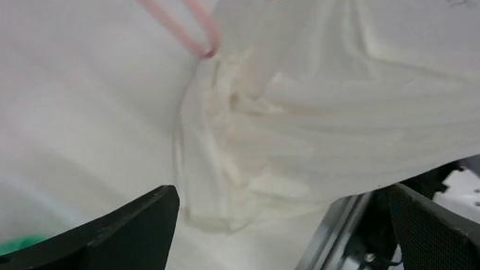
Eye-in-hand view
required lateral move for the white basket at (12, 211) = left
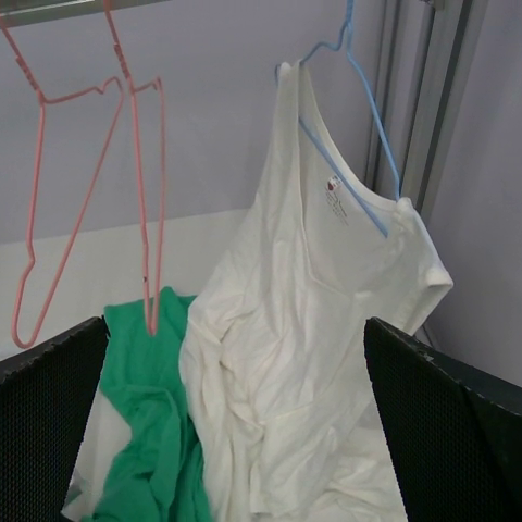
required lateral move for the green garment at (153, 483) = left
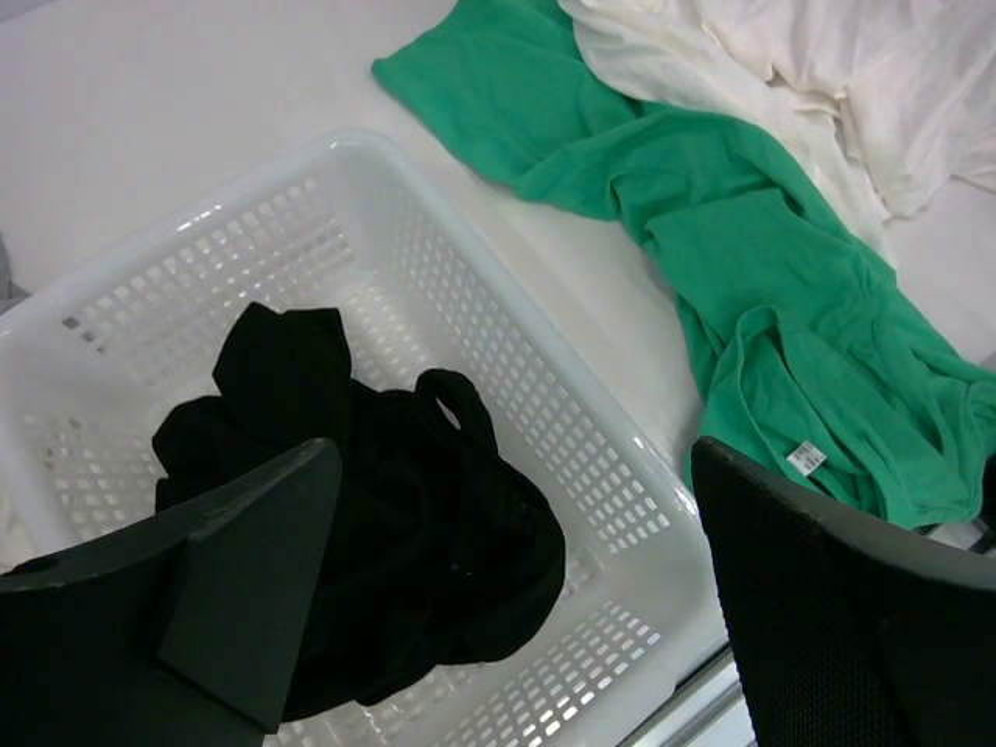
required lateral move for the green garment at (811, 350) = right
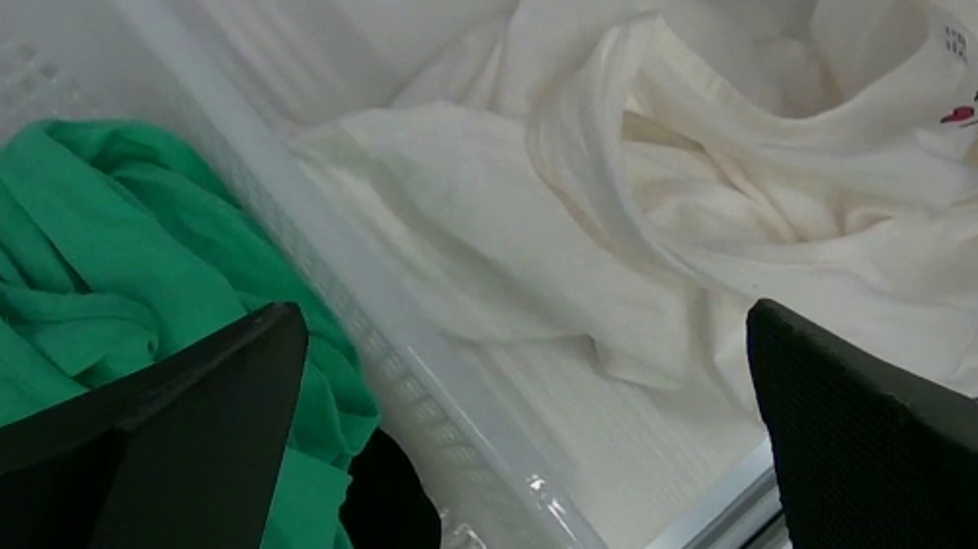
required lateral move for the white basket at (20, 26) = left
